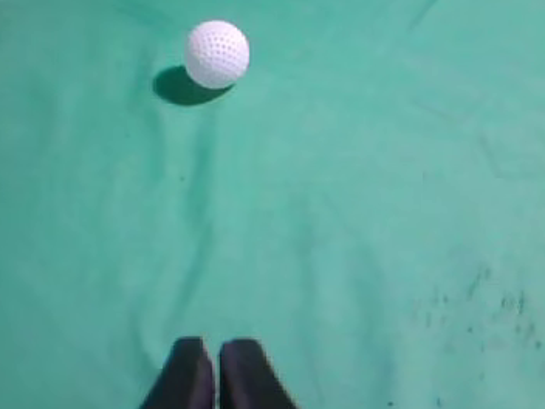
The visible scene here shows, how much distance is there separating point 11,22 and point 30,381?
310mm

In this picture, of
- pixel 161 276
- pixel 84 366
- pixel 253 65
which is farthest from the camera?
pixel 253 65

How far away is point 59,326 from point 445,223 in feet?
0.637

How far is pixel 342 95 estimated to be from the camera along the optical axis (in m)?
0.453

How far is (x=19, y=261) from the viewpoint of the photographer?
15.53 inches

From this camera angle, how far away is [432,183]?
40.0cm

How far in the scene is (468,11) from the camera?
0.491 m

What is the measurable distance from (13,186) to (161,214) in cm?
9.6

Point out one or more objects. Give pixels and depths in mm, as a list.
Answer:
- cloth (490, 304): 350 mm

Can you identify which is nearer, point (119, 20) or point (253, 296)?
point (253, 296)

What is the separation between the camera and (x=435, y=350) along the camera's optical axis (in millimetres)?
337

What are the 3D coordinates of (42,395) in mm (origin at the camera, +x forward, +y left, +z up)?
(339, 103, -86)

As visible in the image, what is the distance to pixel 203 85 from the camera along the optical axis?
47.2 cm

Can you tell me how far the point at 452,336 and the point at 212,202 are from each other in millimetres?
141

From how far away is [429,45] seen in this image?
473 millimetres

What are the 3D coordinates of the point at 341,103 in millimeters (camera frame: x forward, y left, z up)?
(448, -40, 60)

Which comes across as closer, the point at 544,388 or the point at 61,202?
the point at 544,388

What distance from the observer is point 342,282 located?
36.5 centimetres
